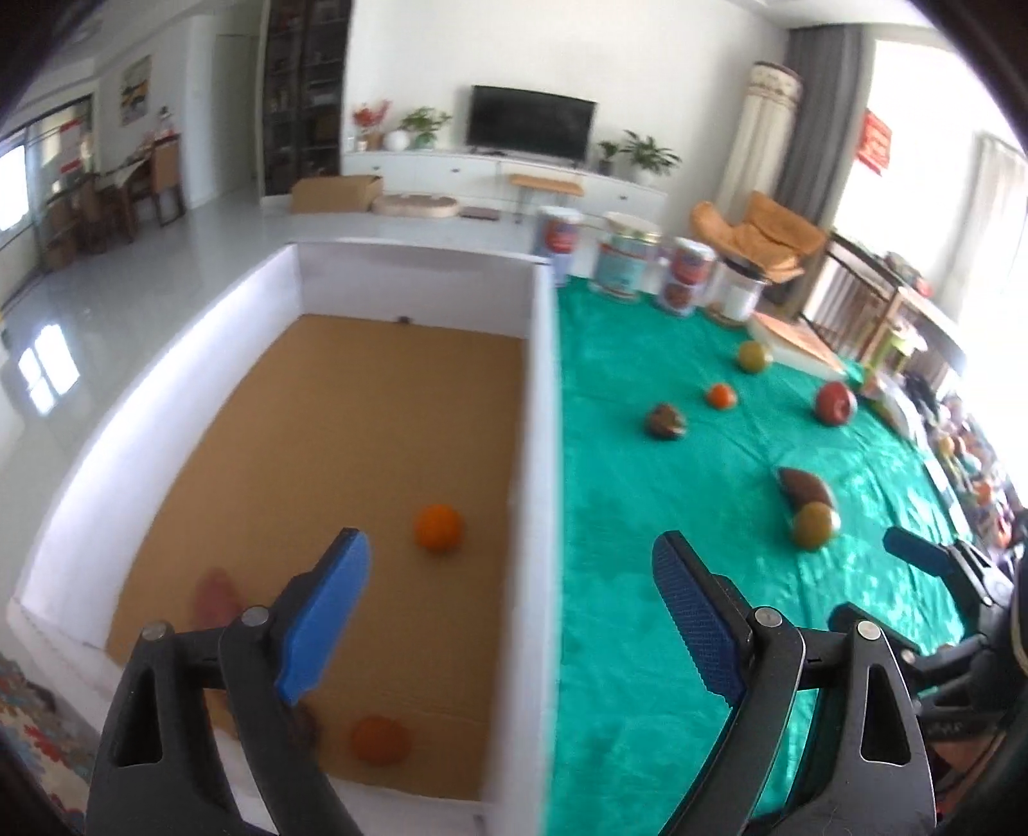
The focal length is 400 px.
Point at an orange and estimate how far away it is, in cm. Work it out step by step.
Location: (439, 528)
Endpoints: (439, 503), (439, 555)
Apparent span = 555 - 503 = 52 px
Physical span ≈ 3.4 cm
Distance = focal length * physical span / apparent span = 400 * 3.4 / 52 = 26.2 cm
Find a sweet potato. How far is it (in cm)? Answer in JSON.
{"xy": [216, 595], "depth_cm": 19.1}
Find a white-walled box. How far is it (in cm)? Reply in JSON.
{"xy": [538, 451], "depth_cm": 21.2}
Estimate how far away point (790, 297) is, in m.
2.081
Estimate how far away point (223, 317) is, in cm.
29.5
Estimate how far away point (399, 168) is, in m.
2.336
